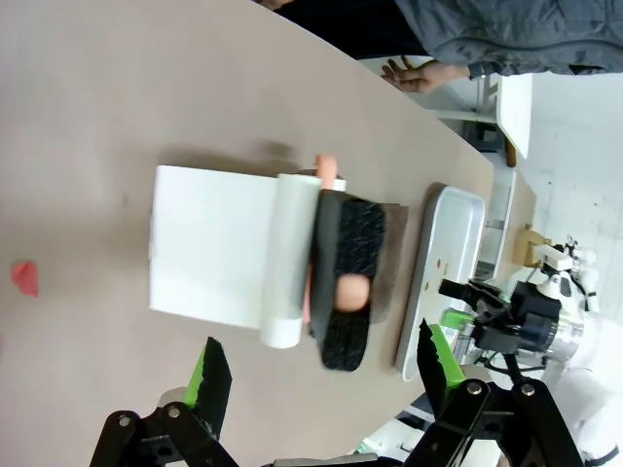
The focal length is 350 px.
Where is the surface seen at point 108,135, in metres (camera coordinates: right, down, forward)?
(-0.131, -0.073, 0.185)

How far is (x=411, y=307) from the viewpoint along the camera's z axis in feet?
1.902

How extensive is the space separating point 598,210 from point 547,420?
3.872 meters

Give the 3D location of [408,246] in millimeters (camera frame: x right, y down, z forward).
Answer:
(139, -8, 530)

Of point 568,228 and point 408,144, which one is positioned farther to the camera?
point 568,228

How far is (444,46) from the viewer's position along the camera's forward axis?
42.3 centimetres

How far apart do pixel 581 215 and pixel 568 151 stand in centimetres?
67.8

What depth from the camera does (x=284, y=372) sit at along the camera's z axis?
37.2 centimetres

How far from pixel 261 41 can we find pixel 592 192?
12.524 feet

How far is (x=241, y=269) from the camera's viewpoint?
0.223 metres

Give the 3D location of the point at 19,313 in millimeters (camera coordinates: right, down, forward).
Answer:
(-186, 39, 161)

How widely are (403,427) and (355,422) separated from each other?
0.387 m

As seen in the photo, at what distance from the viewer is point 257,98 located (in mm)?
264

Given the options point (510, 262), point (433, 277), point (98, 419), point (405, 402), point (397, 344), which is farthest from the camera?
point (510, 262)

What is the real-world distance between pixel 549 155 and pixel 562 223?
2.386ft

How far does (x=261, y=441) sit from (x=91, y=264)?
289 mm

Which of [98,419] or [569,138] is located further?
[569,138]

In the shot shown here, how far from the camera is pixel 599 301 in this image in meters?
2.777

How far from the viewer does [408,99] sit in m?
0.437

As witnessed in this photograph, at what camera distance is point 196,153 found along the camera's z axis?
237 millimetres

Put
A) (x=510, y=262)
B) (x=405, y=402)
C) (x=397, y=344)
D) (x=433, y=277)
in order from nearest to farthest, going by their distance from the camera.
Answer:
(x=397, y=344) < (x=433, y=277) < (x=405, y=402) < (x=510, y=262)

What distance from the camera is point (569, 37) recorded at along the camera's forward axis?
0.296 metres

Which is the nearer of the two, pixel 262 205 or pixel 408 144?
pixel 262 205
